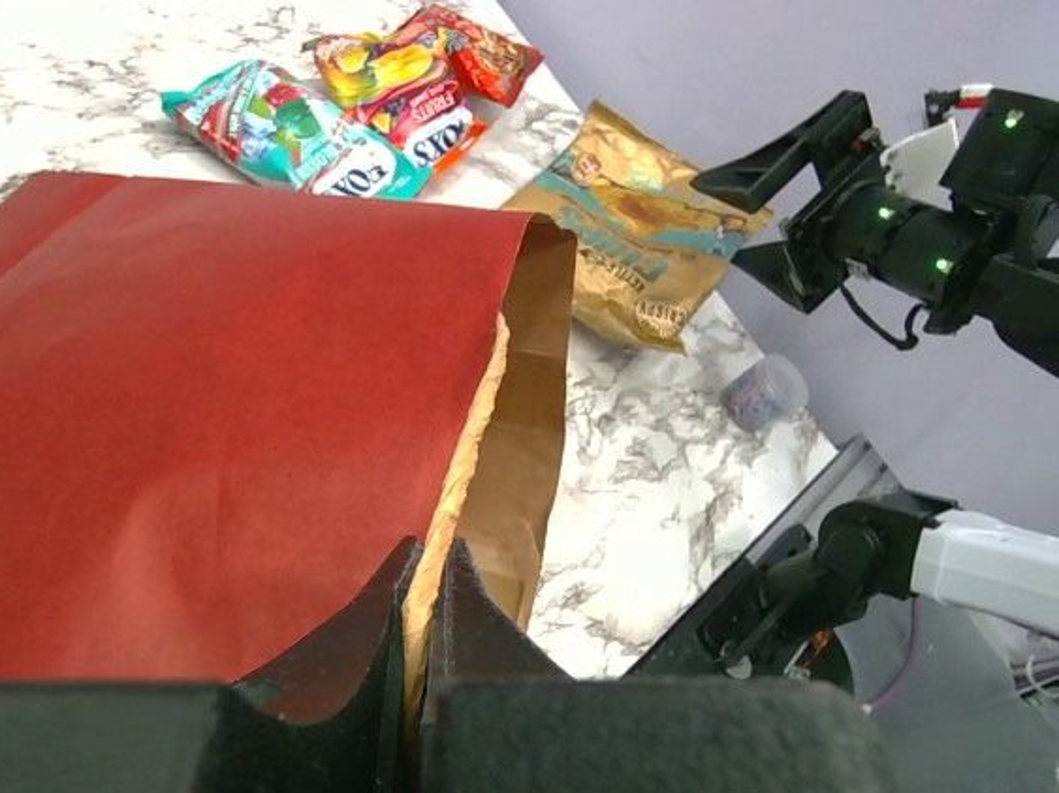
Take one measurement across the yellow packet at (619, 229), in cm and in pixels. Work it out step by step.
Physical size ~ 20.0 cm
Edge pixels: (538, 175), (710, 290)
Size in the image = sqrt((710 - 538)**2 + (290 - 175)**2) = 207 px
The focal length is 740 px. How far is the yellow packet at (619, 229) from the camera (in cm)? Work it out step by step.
Distance from the camera = focal length * physical size / size in the image = 740 * 20.0 / 207 = 71.5 cm
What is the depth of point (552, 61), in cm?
88.5
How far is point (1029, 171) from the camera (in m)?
0.418
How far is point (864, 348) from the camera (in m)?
0.771
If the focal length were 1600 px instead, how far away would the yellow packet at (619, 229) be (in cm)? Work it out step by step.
Distance from the camera = focal length * physical size / size in the image = 1600 * 20.0 / 207 = 154.6 cm
